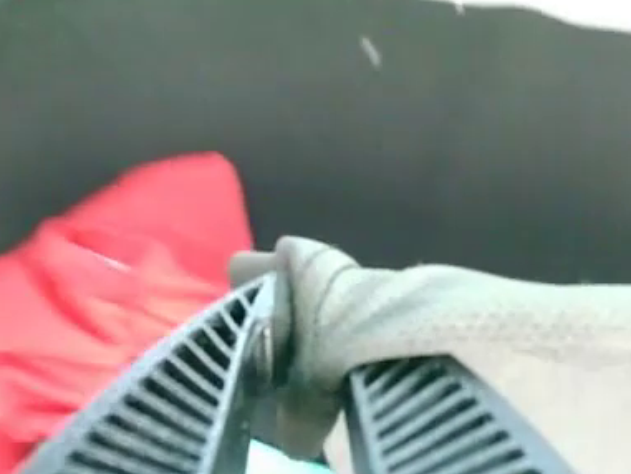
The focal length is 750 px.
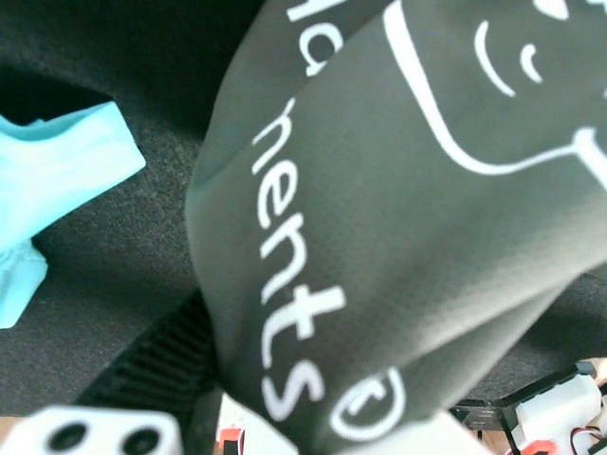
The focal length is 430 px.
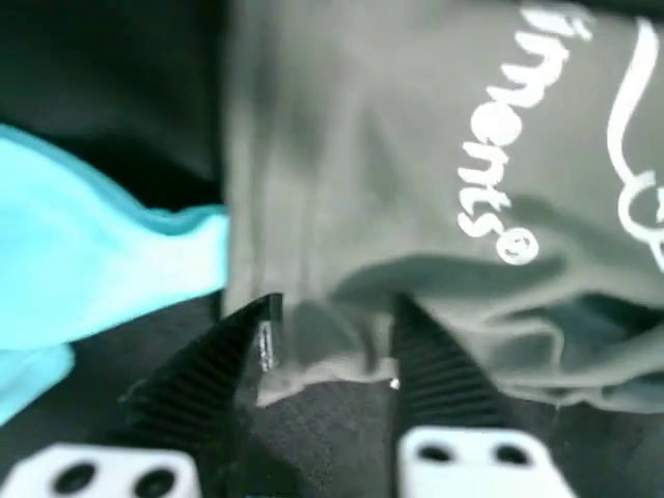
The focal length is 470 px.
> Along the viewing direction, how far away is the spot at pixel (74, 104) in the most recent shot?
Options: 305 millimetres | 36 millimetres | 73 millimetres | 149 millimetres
149 millimetres
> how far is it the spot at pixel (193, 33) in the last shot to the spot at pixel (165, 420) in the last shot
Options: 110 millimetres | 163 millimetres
110 millimetres
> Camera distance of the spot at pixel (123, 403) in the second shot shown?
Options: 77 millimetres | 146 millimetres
77 millimetres
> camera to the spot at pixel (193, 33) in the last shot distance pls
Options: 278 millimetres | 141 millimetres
141 millimetres
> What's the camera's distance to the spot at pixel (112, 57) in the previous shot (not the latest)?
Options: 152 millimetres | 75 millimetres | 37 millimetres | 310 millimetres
152 millimetres
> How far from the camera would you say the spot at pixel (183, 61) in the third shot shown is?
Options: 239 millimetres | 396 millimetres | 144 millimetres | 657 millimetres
144 millimetres
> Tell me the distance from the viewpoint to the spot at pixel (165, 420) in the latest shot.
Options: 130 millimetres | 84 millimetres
84 millimetres
